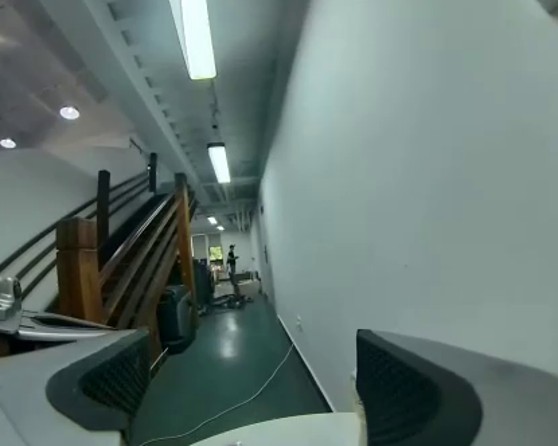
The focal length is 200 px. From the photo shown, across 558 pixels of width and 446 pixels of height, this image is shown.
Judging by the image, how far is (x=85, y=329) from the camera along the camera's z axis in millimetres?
121

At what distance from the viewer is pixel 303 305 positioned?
1.534 metres

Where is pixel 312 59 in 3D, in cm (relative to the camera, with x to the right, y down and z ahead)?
(18.1, -78.7, 84.9)

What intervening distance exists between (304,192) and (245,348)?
75.07 inches

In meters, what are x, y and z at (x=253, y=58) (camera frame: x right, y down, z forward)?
(-0.173, -1.376, 1.443)

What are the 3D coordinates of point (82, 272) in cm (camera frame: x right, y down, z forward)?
(-91.3, 22.0, 67.8)

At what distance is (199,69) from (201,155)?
6.576ft

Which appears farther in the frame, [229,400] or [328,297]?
[229,400]

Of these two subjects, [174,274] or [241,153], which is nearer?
[174,274]

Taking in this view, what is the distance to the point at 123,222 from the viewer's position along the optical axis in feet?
10.615

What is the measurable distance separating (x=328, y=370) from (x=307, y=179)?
3.738 ft

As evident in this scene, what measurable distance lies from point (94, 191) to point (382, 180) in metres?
3.847

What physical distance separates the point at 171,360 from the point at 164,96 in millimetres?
2759

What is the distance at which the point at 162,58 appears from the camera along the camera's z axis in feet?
3.958

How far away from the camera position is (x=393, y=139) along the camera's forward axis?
1.607ft

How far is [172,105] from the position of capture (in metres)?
1.783

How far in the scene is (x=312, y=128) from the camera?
102.0 cm

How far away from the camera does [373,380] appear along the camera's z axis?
0.062 meters

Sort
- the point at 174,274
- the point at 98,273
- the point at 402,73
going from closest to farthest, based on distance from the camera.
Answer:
the point at 402,73, the point at 98,273, the point at 174,274

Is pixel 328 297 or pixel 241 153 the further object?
pixel 241 153

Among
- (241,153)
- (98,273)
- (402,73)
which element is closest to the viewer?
(402,73)

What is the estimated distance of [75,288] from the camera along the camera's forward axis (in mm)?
641

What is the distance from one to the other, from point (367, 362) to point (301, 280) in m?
1.529
